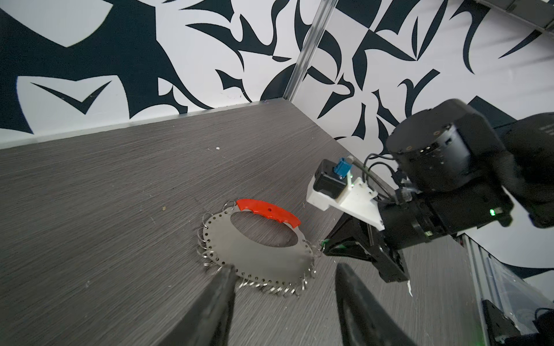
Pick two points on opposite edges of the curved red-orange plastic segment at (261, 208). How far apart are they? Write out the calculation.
True size ≈ 12.1 cm
Edge pixels: (237, 200), (300, 221)
Size in pixels = √((300 - 237)² + (221 - 200)²) = 66 px
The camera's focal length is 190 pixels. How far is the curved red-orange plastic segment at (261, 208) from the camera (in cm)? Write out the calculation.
Depth = focal length · true size / size in pixels = 190 · 12.1 / 66 = 34.8 cm
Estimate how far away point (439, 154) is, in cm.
16.2
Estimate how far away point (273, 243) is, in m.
0.317
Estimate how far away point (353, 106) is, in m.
0.665
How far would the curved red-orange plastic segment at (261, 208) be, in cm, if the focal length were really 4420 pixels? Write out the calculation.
Depth = focal length · true size / size in pixels = 4420 · 12.1 / 66 = 810.3 cm
